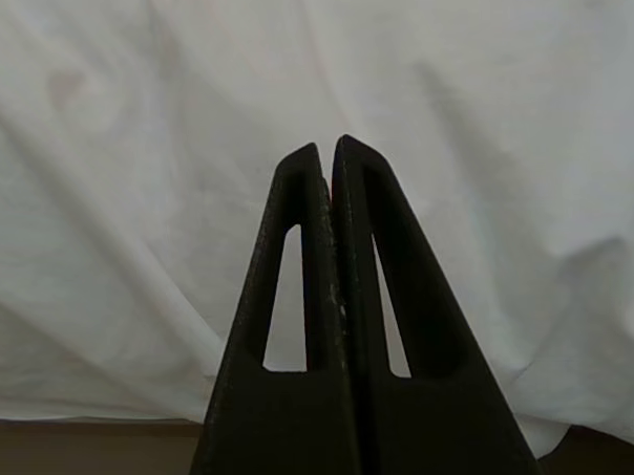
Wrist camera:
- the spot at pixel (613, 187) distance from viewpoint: 31.4 cm.
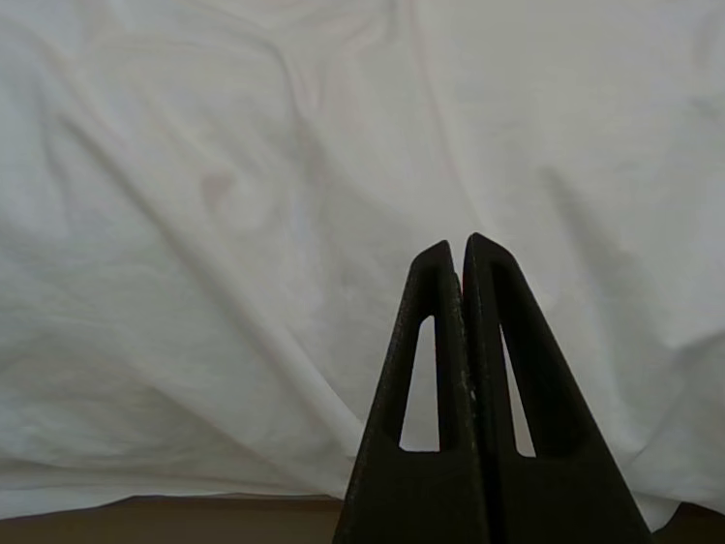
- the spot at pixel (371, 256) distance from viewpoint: 30.2 cm.
